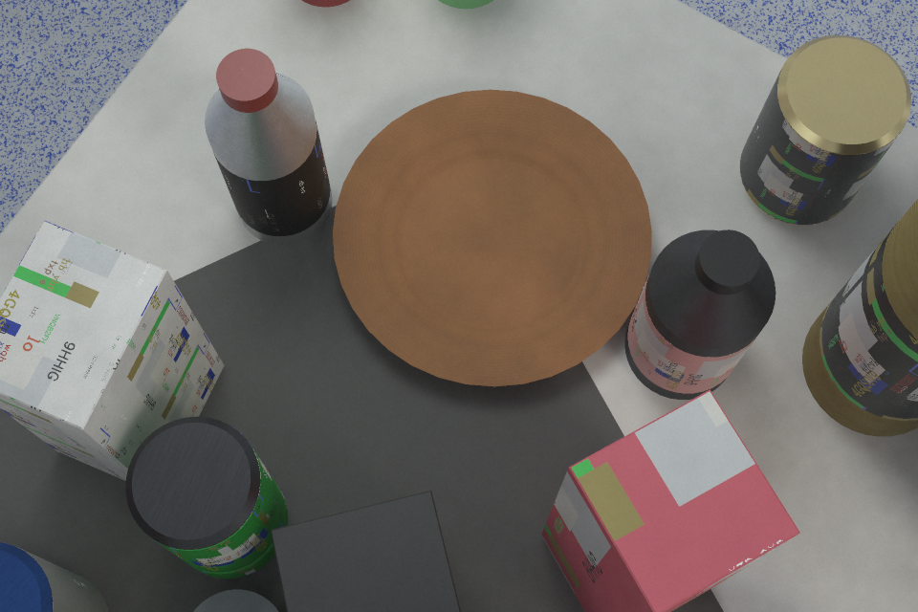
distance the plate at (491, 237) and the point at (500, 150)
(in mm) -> The distance from the plate at (491, 237) to the point at (500, 150) is 58 millimeters.
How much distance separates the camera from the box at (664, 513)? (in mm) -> The range from the camera to the box at (664, 513) is 564 millimeters.
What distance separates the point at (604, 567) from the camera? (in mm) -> The image puts the point at (604, 567) at a depth of 608 millimeters.
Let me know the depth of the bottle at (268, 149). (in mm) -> The camera is separated from the bottle at (268, 149) by 694 millimeters.
